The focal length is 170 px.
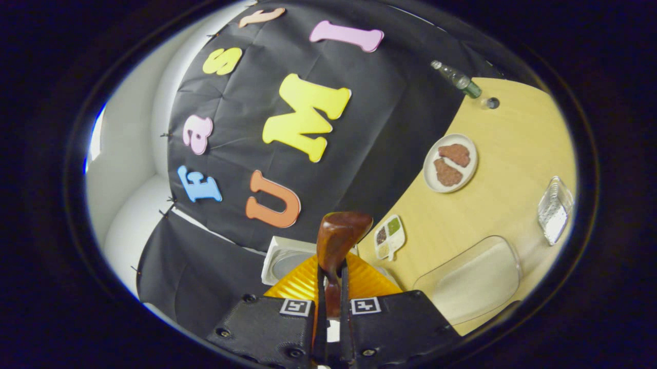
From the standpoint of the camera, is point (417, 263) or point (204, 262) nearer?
point (417, 263)

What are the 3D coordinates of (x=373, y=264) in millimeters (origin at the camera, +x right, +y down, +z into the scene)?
(170, 338, 562)

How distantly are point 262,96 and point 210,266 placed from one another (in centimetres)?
113.6

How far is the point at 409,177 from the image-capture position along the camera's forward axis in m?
0.638

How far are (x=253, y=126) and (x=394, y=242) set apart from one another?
2.528 ft

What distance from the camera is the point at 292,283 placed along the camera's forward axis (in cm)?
8.7

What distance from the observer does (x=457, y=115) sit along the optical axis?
383 millimetres

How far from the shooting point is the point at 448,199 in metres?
0.366

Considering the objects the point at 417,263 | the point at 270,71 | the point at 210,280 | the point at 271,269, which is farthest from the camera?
the point at 210,280

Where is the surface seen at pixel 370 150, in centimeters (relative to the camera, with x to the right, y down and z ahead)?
(16.0, -16.4, 61.6)

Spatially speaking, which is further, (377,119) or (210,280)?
(210,280)

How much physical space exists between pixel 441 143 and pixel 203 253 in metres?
1.354

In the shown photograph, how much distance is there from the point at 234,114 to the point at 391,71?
0.708 m

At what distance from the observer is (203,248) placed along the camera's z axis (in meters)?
0.730

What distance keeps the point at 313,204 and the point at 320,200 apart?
41mm

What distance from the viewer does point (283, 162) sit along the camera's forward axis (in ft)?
2.280

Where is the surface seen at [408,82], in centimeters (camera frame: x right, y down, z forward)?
(30.1, -46.0, 45.1)

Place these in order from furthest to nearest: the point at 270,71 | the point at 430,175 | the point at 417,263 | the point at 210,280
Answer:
the point at 210,280 > the point at 270,71 > the point at 430,175 > the point at 417,263

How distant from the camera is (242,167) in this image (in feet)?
2.347

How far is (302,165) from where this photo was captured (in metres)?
0.692

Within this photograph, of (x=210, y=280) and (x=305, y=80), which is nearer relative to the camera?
(x=305, y=80)

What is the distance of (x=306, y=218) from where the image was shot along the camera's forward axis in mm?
788

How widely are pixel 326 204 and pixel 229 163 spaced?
1.751ft
